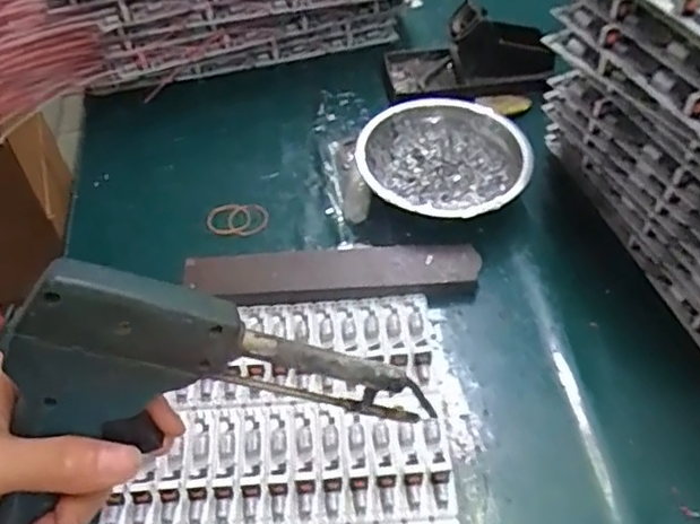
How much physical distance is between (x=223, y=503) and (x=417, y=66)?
41.9cm

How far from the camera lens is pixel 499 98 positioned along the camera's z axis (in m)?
0.58

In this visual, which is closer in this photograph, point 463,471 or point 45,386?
point 45,386

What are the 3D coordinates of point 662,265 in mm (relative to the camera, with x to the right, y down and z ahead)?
(208, 3, 443)

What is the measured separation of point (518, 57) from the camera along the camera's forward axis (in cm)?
56.3

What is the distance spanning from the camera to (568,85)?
0.46 meters

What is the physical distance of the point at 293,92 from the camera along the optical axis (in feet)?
2.00

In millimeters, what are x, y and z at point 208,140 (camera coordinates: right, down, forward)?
(-126, -108, 591)

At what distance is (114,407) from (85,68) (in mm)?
418

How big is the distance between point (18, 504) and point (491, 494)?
23.9cm

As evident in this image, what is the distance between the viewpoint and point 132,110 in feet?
2.03

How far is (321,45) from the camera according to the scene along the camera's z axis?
64.4cm

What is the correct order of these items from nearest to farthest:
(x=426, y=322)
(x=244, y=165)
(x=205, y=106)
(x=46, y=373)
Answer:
(x=46, y=373) → (x=426, y=322) → (x=244, y=165) → (x=205, y=106)

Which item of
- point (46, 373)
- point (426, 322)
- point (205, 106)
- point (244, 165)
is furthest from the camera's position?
point (205, 106)

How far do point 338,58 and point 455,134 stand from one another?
0.16 meters

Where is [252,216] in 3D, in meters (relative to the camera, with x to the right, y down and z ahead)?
(-0.075, -0.035, 0.511)

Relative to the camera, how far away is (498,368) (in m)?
0.42

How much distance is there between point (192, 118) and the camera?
61.4cm

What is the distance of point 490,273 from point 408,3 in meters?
0.31

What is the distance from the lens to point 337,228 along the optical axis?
0.50 metres

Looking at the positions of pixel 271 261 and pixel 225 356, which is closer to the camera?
pixel 225 356

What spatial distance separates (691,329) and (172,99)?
0.48m
